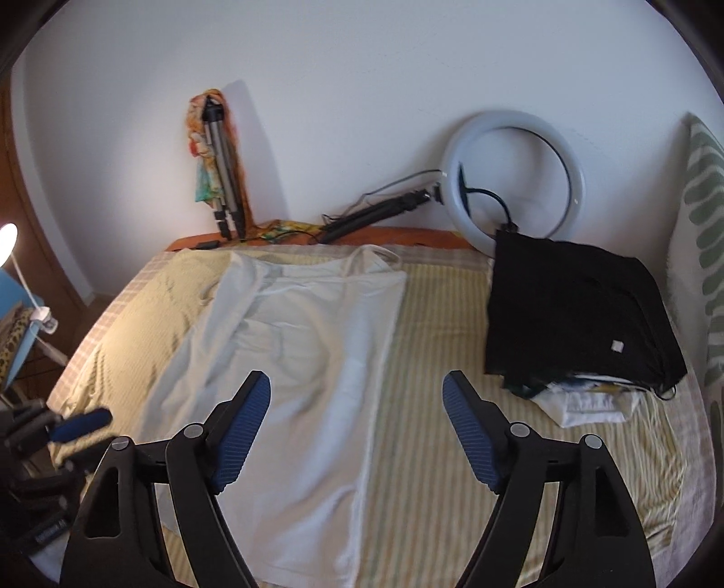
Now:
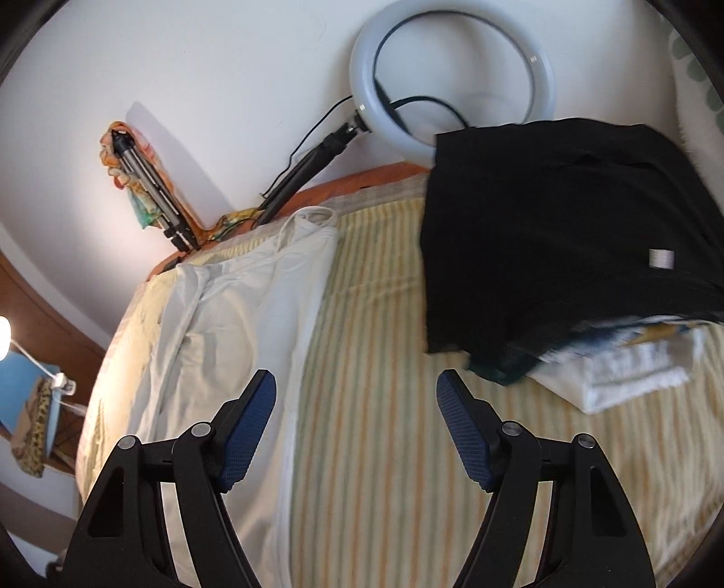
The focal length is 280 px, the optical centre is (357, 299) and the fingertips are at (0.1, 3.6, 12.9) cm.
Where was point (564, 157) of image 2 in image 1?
[579, 275]
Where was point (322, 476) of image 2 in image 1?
[397, 451]
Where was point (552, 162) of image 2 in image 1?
[571, 277]
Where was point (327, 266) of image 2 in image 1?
[398, 301]
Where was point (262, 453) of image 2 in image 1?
[343, 430]
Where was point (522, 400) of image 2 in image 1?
[526, 412]
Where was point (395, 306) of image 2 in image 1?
[450, 344]
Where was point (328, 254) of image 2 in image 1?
[399, 293]
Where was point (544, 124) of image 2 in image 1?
[571, 245]
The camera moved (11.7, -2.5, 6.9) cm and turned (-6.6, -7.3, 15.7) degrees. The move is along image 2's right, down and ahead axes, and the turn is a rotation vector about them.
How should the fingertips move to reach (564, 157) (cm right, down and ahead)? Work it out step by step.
In image 1: (579, 275)
Lens distortion: too large to triangulate
Estimated depth ≈ 13.5 cm
Right of the camera ≈ 14.5 cm
Down from the camera ≈ -9.9 cm
Offset = (right, down, depth) - fingertips = (14.5, -9.9, 13.5) - (0.1, 3.6, 12.9) = (14.4, -13.5, 0.6) cm
Between the fingers? no
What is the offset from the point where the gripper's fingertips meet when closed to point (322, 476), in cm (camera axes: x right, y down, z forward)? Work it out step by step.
In image 1: (397, 451)
Lens distortion: too large to triangulate
Estimated depth ≈ 15.7 cm
Right of the camera ≈ -2.3 cm
Down from the camera ≈ 11.7 cm
Offset = (right, down, depth) - fingertips = (-2.3, 11.7, 15.7) - (0.1, 3.6, 12.9) = (-2.4, 8.1, 2.8) cm
Between the fingers? no
